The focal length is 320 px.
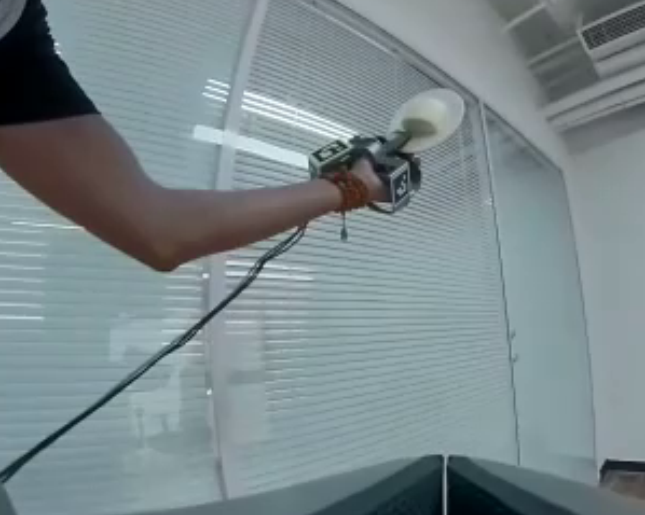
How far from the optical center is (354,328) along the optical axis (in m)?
0.865

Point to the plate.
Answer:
(428, 115)

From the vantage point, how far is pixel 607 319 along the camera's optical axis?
163.1 centimetres

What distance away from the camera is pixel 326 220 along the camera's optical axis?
91.4 centimetres

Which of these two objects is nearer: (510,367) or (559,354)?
(510,367)

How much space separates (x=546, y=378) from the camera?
4.113ft

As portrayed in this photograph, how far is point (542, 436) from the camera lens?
1138 mm

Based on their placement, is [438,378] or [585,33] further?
[585,33]

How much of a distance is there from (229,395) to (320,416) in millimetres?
223

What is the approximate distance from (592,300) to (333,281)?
2.024 metres

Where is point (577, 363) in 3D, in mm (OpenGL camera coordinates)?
(1474, -623, -1459)

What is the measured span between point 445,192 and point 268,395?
930 mm

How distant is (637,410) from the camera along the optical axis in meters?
1.329

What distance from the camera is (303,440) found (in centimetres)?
72.1

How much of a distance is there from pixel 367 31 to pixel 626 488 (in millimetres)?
2944

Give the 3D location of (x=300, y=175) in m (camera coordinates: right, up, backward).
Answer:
(-0.062, 0.217, -0.911)

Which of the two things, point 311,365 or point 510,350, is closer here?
point 311,365

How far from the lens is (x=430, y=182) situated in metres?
1.159
